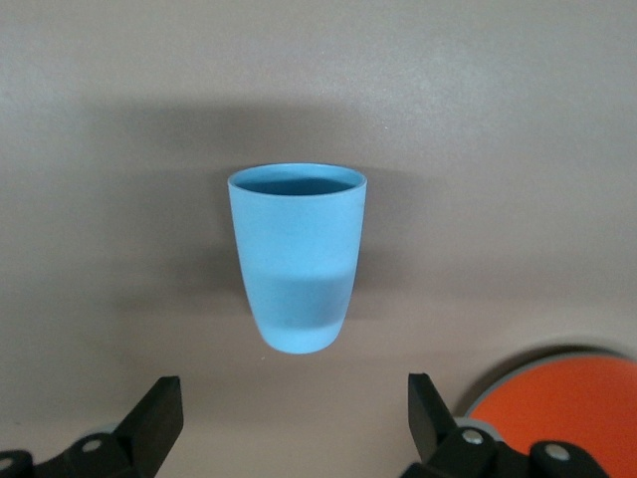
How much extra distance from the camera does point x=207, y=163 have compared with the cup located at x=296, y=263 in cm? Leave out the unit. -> 4.3
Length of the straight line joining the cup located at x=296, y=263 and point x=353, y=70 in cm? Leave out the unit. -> 12.3
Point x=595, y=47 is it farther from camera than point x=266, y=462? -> No
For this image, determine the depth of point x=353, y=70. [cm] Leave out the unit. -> 23.2
